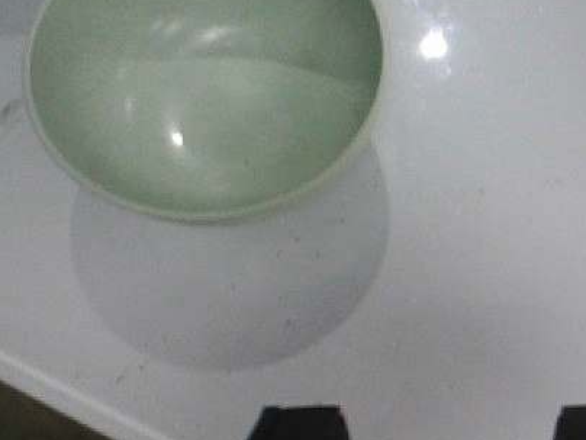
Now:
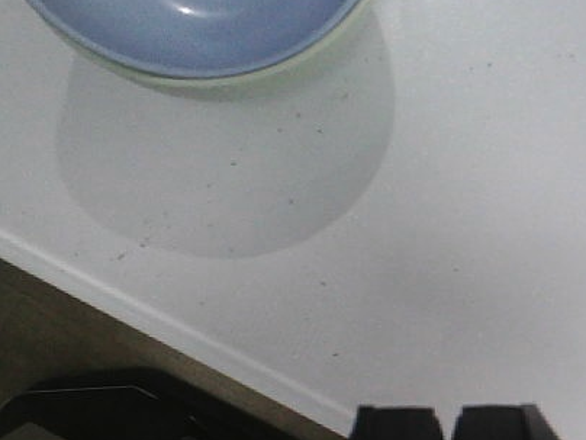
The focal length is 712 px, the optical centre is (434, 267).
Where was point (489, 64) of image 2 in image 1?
[479, 187]
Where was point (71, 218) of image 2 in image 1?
[73, 341]
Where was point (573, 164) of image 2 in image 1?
[562, 283]
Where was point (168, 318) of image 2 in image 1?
out of view
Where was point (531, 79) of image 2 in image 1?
[520, 201]
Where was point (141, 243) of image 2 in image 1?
[140, 365]
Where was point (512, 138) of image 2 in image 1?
[503, 258]
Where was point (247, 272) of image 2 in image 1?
[243, 393]
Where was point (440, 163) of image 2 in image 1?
[433, 283]
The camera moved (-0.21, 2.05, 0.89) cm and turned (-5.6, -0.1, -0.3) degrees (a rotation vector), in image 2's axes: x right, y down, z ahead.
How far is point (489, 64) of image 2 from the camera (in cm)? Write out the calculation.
Match in image 1: (479, 187)
Lens distortion: small
Without the rotation = (479, 187) rotated by (5.6, 0.1, 0.3) degrees = (482, 116)
Parallax in y = 116 - 64 = 52 px
Pixels from centre = 116 - 267 = -151 px
Depth = (focal length · move down - pixels from centre · move ahead) / parallax = (712 · 2.05 - (-151) · 0.89) / 52 = (1459.6 - (-134.39)) / 52 = 1593.99 / 52 = 30.7 cm
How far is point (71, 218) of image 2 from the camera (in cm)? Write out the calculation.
Match in image 1: (73, 341)
Lens distortion: small
Without the rotation = (73, 341) rotated by (5.6, 0.1, 0.3) degrees = (76, 269)
Parallax in y = 269 - 218 = 51 px
Pixels from centre = 269 - 267 = 2 px
Depth = (focal length · move down - pixels from centre · move ahead) / parallax = (712 · 2.05 - 2 · 0.89) / 51 = (1459.6 - 1.78) / 51 = 1457.82 / 51 = 28.6 cm
